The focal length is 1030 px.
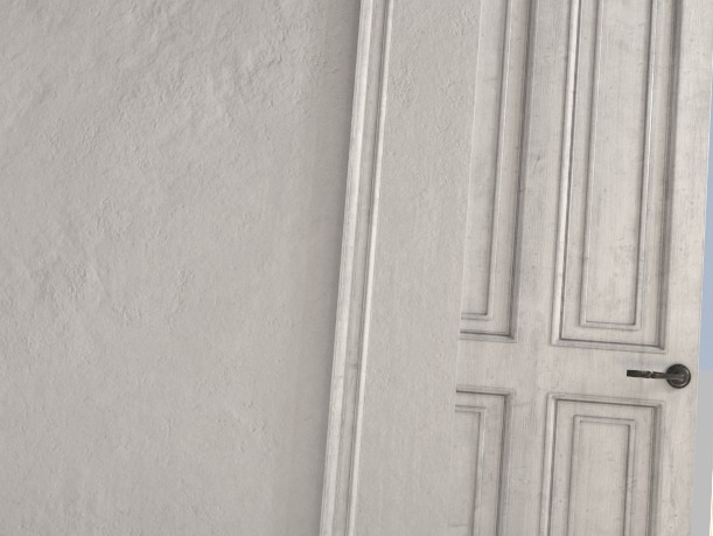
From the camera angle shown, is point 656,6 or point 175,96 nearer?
point 656,6

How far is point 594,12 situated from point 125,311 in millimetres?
1931

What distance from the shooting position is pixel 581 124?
346 cm

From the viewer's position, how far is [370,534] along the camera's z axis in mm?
3475

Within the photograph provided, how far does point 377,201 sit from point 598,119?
31.5 inches

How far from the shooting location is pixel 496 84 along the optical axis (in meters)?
3.52

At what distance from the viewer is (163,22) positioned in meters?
3.74

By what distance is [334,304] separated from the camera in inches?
140

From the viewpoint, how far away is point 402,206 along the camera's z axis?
3523mm

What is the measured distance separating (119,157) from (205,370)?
0.82 m

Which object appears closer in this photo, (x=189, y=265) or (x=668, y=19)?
(x=668, y=19)

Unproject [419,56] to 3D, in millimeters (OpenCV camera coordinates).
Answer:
(218, -729, 3544)

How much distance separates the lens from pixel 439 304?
3.47 m

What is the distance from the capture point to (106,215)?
147 inches

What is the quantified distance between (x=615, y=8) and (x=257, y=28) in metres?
1.25

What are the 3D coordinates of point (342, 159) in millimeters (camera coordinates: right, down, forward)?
(-47, -375, 3576)

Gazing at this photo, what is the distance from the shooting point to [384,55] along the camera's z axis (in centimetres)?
355

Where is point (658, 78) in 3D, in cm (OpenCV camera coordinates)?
(102, -64, 341)

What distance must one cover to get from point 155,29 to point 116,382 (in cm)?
126

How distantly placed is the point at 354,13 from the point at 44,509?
6.67ft

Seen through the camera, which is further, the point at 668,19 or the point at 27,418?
the point at 27,418
